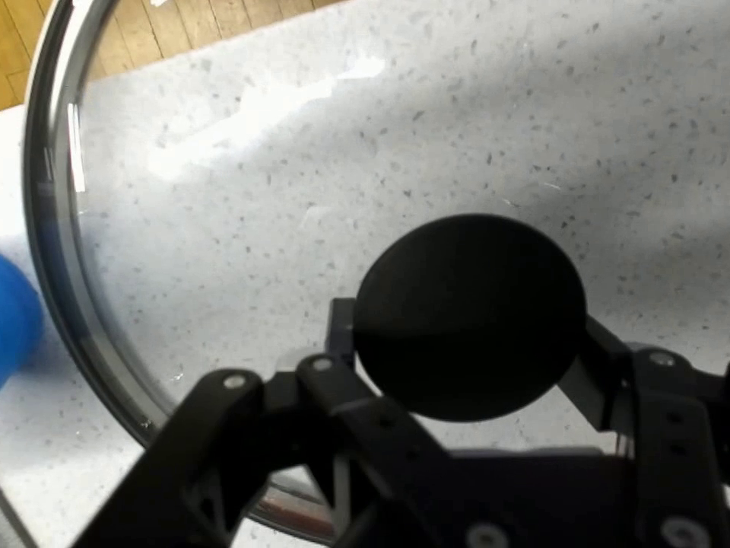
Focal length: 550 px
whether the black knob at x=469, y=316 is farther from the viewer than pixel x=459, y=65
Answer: No
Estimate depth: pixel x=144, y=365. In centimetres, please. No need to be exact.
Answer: 23
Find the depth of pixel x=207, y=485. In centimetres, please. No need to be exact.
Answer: 9
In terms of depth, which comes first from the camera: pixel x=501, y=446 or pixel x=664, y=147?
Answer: pixel x=664, y=147
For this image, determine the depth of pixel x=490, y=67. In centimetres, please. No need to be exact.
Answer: 18
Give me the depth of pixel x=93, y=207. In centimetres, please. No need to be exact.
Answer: 20
